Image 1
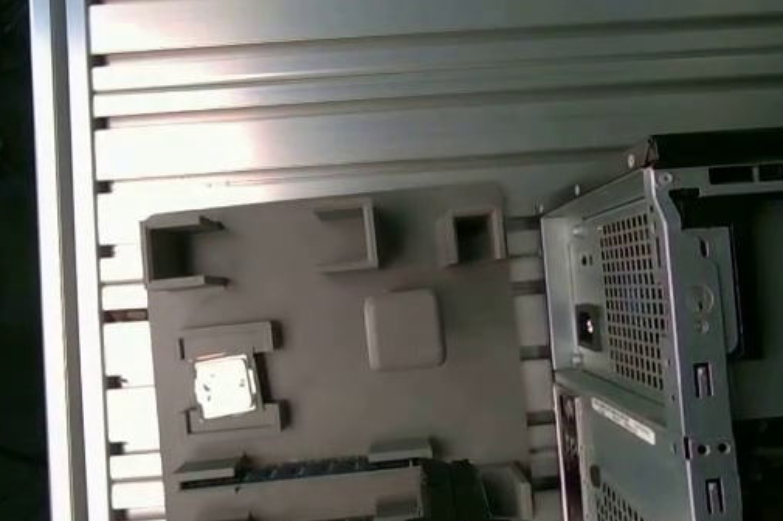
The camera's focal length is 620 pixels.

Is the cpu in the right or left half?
Left
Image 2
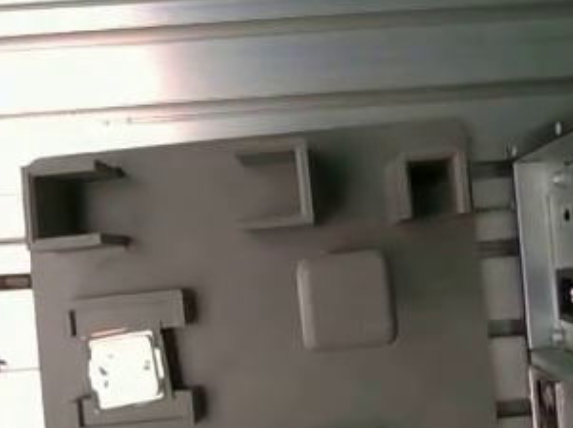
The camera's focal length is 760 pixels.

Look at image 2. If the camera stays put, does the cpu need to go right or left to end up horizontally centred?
Right
